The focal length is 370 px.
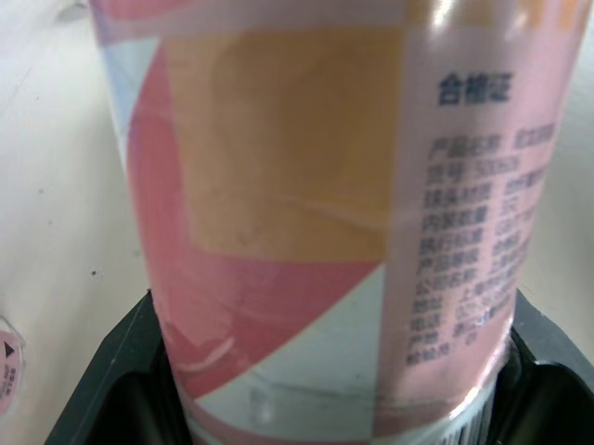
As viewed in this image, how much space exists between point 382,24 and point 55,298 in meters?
0.159

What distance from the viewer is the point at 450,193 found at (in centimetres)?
5.3

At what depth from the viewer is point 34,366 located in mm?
132

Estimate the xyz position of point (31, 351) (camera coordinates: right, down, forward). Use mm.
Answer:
(-100, 49, 135)

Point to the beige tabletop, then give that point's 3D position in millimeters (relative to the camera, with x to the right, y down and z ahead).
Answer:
(46,185), at (-126, -18, 181)

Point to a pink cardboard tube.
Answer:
(306, 233)

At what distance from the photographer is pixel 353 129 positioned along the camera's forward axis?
0.048 meters

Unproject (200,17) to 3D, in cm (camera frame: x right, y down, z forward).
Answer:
(-1.3, -2.7, 4.7)

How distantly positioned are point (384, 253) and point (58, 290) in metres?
0.148

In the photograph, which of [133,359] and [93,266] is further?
[93,266]

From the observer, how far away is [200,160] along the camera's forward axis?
0.053 meters

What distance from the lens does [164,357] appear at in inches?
2.55

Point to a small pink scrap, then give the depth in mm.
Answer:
(7,360), 133 mm

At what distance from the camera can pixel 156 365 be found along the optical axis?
0.063 meters

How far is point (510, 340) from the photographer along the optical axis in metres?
0.065

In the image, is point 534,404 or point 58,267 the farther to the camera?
point 58,267

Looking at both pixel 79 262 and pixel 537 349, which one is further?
pixel 79 262

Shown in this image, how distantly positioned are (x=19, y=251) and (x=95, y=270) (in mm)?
41

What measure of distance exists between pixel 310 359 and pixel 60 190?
175 mm

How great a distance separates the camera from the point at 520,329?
0.215 ft
